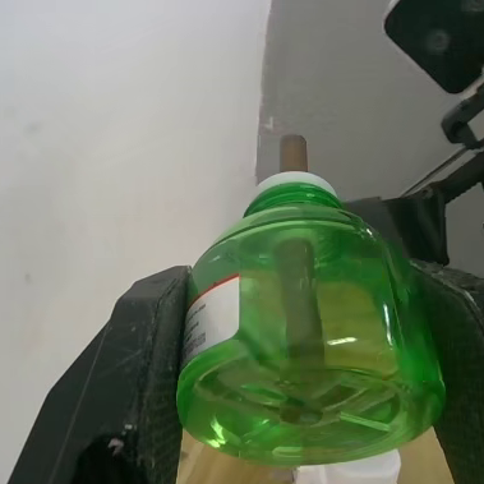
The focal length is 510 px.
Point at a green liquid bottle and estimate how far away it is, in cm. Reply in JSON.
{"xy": [312, 364], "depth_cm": 6.9}
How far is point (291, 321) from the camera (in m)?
0.072
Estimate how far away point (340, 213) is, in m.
0.090
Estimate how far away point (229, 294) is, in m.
0.078
